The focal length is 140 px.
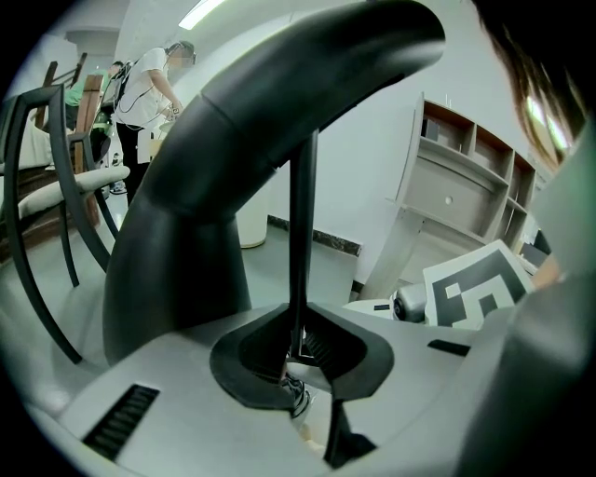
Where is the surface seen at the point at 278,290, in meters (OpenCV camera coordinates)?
(-0.077, 0.227, 0.565)

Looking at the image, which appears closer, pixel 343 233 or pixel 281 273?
pixel 281 273

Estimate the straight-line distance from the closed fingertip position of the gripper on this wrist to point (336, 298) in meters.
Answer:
0.546

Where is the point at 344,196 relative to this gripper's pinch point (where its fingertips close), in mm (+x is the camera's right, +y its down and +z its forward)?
(288, -306, 740)

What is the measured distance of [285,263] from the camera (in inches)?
29.10

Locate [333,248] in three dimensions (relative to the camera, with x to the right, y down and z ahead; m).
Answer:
(0.260, 0.088, 0.983)

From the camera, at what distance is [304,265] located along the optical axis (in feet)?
0.290

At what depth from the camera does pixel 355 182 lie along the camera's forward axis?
791mm

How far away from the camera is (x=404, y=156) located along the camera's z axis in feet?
2.009

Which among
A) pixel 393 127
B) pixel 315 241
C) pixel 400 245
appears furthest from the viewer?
pixel 315 241

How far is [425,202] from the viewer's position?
62.6cm

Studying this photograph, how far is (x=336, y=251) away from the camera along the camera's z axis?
3.197ft

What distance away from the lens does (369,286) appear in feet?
2.649

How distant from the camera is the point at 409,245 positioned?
0.416 metres

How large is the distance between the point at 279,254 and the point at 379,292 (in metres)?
0.568

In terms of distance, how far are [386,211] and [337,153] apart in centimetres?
46.5

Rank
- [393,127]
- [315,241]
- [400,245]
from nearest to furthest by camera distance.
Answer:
[400,245], [393,127], [315,241]

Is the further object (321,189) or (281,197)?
(281,197)

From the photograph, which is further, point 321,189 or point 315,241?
point 315,241

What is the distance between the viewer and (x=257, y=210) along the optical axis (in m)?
0.750

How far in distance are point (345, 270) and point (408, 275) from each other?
343 mm

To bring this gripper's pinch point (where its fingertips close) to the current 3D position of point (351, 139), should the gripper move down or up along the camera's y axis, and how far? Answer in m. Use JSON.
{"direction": "up", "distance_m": 0.635}

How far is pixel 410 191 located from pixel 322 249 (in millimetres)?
652

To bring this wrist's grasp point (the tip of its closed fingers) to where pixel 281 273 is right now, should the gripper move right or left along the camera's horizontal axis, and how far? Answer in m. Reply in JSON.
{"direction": "left", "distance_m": 0.083}

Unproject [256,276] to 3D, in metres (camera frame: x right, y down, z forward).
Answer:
(-0.184, 0.182, 0.607)

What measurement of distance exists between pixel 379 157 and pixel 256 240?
0.870 metres

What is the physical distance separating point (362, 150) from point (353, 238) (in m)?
0.551
